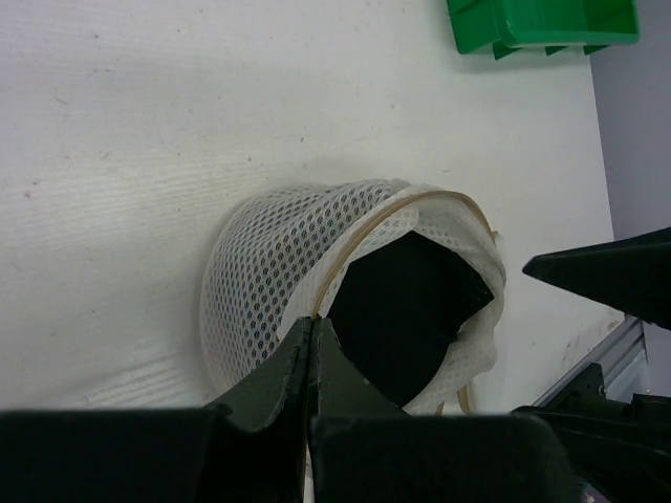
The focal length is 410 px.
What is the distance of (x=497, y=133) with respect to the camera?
1.454ft

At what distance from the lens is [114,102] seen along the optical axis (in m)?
0.214

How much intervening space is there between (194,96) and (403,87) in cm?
18.8

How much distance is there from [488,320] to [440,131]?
0.672 feet

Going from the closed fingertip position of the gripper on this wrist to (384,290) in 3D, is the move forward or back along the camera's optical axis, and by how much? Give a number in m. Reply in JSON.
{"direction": "forward", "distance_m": 0.078}

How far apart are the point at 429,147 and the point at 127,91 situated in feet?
0.813

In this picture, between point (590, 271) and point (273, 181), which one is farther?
point (273, 181)

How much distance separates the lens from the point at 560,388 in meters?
0.499

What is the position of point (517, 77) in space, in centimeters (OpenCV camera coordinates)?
(20.5, -20.9, 47.5)

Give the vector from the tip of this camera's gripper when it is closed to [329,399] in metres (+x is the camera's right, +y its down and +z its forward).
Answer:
(0.006, 0.003, -0.072)

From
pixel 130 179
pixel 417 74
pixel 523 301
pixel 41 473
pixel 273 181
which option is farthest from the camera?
pixel 523 301

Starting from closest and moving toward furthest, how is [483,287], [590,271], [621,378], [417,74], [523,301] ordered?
[590,271] < [483,287] < [417,74] < [523,301] < [621,378]

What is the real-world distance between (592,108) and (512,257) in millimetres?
338

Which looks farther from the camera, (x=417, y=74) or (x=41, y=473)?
(x=417, y=74)

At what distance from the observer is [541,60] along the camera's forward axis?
0.514 metres

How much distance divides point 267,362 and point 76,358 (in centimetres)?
15.1

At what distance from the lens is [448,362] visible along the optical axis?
239mm

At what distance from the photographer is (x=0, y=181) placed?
18.4cm

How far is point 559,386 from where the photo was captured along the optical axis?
0.498 metres

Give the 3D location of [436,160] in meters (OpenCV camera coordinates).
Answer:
(0.087, -0.087, 0.376)

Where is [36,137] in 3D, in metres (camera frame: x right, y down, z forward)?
(-0.146, -0.056, 0.193)

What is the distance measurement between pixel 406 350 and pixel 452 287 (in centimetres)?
4.8

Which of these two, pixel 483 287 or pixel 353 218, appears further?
pixel 483 287

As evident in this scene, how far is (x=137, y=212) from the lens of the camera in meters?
0.219

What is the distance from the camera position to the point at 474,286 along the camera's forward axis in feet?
0.804

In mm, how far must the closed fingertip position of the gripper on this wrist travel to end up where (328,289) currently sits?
13

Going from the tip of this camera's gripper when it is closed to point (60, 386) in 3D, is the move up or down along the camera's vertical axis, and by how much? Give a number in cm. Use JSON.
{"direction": "down", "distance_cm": 3.8}
